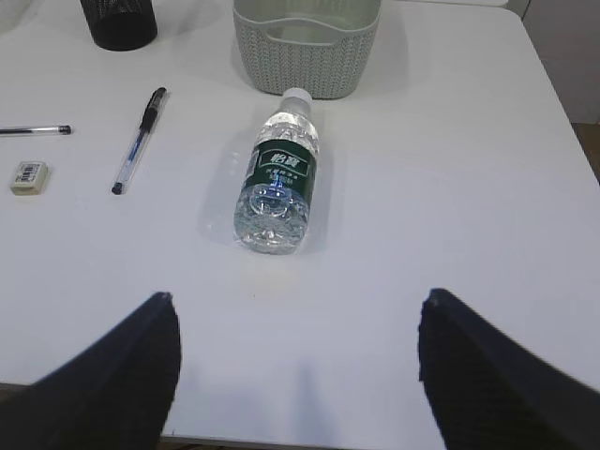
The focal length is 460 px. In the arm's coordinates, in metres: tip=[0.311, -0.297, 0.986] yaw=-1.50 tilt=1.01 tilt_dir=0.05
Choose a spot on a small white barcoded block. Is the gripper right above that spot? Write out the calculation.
Small white barcoded block: at (28, 180)
Spot straight below the gripper: (279, 428)
Error right in the image ~ -0.225 m
Error up in the image ~ 0.206 m
Image right, in the arm's axes = (cos(yaw), sin(yaw)) = (cos(-1.50), sin(-1.50)) = (0.071, -0.997)
Image up, in the arm's axes = (-sin(yaw), cos(yaw)) = (0.997, 0.071)
Move = error right * image right + error up * image up = -0.225 * (0.071, -0.997) + 0.206 * (0.997, 0.071) = (0.189, 0.239) m
Target = tip + move = (0.311, -0.297) + (0.189, 0.239) = (0.500, -0.058) m
Distance to move = sqrt(0.189**2 + 0.239**2) = 0.305 m
Lined up (within 0.02 m)? 0.305 >= 0.02, so no
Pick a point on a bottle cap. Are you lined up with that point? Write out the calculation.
Bottle cap: at (296, 93)
Spot straight below the gripper: (279, 428)
Error right in the image ~ 0.015 m
Error up in the image ~ 0.300 m
Image right, in the arm's axes = (cos(yaw), sin(yaw)) = (cos(-1.50), sin(-1.50)) = (0.071, -0.997)
Image up, in the arm's axes = (-sin(yaw), cos(yaw)) = (0.997, 0.071)
Move = error right * image right + error up * image up = 0.015 * (0.071, -0.997) + 0.300 * (0.997, 0.071) = (0.300, 0.006) m
Target = tip + move = (0.311, -0.297) + (0.300, 0.006) = (0.611, -0.291) m
Distance to move = sqrt(0.300**2 + 0.006**2) = 0.300 m
Lined up (within 0.02 m)? 0.300 >= 0.02, so no
